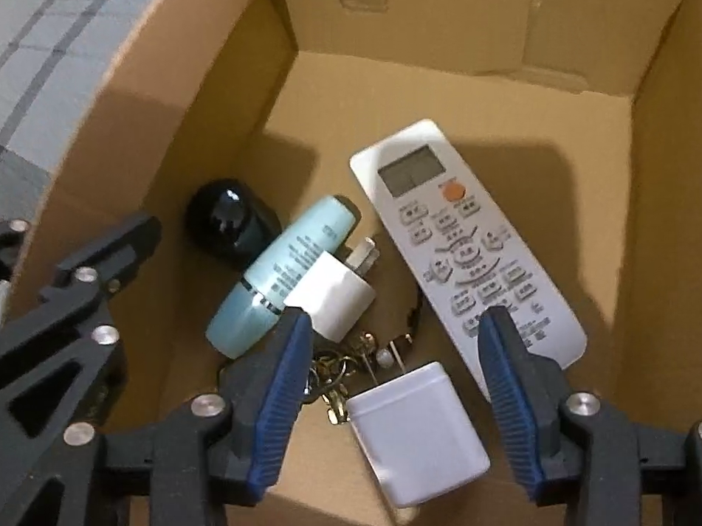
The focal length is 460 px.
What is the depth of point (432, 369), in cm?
16.5
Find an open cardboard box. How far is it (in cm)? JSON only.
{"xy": [692, 206], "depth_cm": 13.6}
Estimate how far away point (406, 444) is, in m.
0.154
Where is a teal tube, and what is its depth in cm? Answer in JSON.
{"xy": [279, 271], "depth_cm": 19.1}
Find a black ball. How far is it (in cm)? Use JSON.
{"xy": [225, 217], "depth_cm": 19.5}
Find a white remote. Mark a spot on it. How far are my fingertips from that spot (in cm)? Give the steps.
Where the fingertips would meet: at (401, 327), depth: about 12.9 cm
White remote: at (465, 243), depth: about 19.0 cm
Forward = object depth - fingertip depth = 19.0 - 12.9 = 6.1 cm
Right of the fingertips: about 2.7 cm
Down from the fingertips: about -1.9 cm
Distance = sqrt(forward^2 + right^2 + down^2) = sqrt(6.1^2 + 2.7^2 + (-1.9)^2) = 6.9 cm
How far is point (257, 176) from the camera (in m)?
0.240
